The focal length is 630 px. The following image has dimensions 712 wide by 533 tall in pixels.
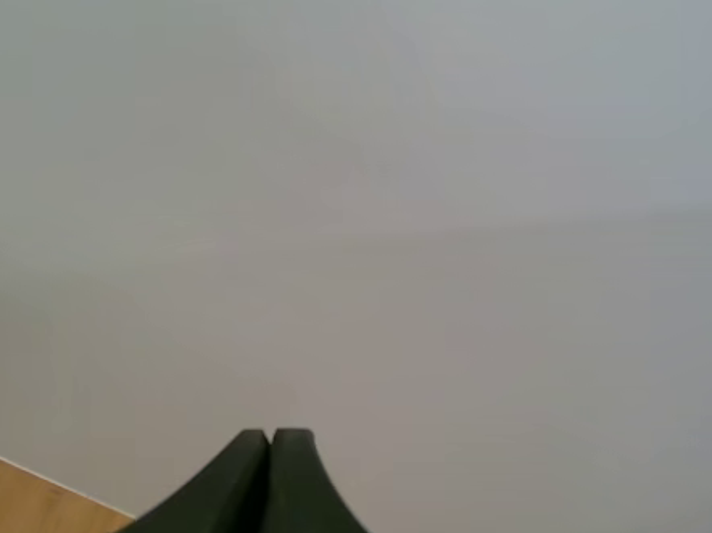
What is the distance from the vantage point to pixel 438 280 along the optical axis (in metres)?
0.332

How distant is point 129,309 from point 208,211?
0.092 metres

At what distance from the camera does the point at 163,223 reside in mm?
339

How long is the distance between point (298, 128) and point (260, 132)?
0.78 inches

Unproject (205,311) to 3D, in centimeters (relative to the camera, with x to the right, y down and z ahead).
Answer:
(-8.9, 2.7, 36.7)

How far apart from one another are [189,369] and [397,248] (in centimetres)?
16.2

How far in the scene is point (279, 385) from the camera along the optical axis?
38.8 cm

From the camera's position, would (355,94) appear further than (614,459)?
No

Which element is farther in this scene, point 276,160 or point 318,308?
point 318,308

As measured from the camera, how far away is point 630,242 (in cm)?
30.5

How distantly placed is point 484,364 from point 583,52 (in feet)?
0.568

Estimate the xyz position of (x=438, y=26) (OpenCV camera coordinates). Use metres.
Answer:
(0.035, -0.102, 0.268)

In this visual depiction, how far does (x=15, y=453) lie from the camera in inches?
18.49

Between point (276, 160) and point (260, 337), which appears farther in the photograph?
point (260, 337)

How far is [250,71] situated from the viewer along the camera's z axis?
28.9 cm

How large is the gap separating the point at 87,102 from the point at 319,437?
0.797 ft

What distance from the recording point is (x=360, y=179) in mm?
309

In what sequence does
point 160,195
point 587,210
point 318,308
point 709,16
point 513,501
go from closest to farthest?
point 709,16, point 587,210, point 160,195, point 318,308, point 513,501

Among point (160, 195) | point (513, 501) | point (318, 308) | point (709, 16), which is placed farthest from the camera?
point (513, 501)

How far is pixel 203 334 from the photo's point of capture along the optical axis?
37.6 cm

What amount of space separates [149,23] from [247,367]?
0.665 feet

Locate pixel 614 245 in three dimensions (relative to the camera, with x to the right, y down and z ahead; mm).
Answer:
(127, -10, 307)

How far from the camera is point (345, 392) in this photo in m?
0.382
